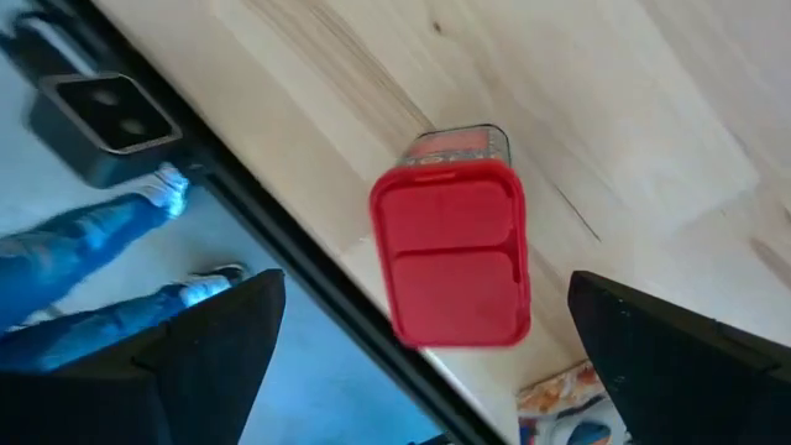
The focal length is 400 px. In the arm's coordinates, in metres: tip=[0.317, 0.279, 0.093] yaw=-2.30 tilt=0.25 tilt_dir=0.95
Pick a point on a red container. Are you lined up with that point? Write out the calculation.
Red container: pixel (449, 197)
Where the gripper would land: (442, 255)
Gap right in the image ≈ 0.000 m
Gap up in the image ≈ 0.019 m
Image right, in the arm's axes = (cos(yaw), sin(yaw)) = (cos(-2.30), sin(-2.30)) = (-0.666, -0.746)
Image up, in the arm's axes = (-sin(yaw), cos(yaw)) = (0.746, -0.666)
Move = gap right × image right + gap up × image up = 0.000 × (-0.666, -0.746) + 0.019 × (0.746, -0.666) = (0.014, -0.013) m
New position = tip + move = (0.317, 0.279) + (0.014, -0.013) = (0.331, 0.266) m
Length of the move = √(0.014² + (-0.013)²) = 0.019 m
Lined up (within 0.02 m)? 0.019 < 0.02, so yes
